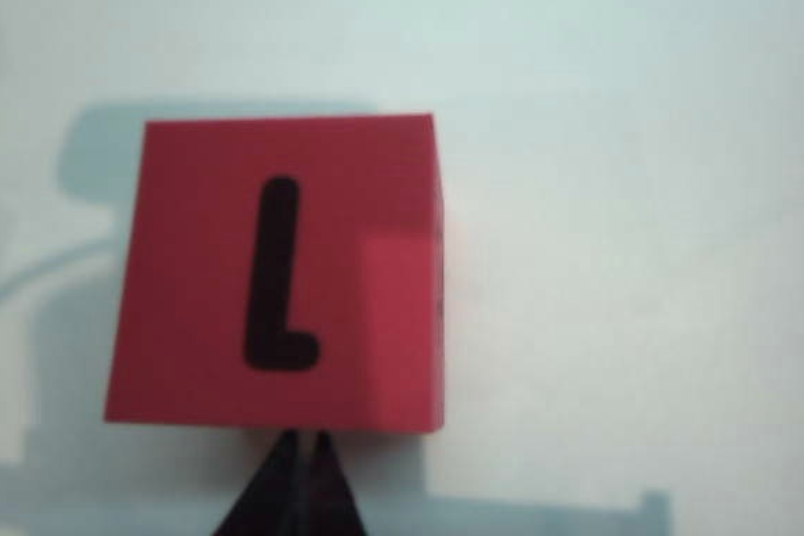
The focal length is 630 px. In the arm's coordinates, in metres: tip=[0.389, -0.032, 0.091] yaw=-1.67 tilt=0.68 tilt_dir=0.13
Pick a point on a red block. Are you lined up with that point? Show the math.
Red block: at (281, 305)
Spot straight below the gripper: (369, 400)
Error right in the image ≈ -0.001 m
Error up in the image ≈ 0.022 m
Image right, in the arm's axes = (cos(yaw), sin(yaw)) = (cos(-1.67), sin(-1.67)) = (-0.099, -0.995)
Image up, in the arm's axes = (-sin(yaw), cos(yaw)) = (0.995, -0.099)
Move = error right * image right + error up * image up = -0.001 * (-0.099, -0.995) + 0.022 * (0.995, -0.099) = (0.022, -0.001) m
New position = tip + move = (0.389, -0.032) + (0.022, -0.001) = (0.411, -0.033) m
Distance to move = sqrt(0.022^2 + (-0.001)^2) = 0.022 m
Lined up (within 0.02 m)? 0.022 >= 0.02, so no
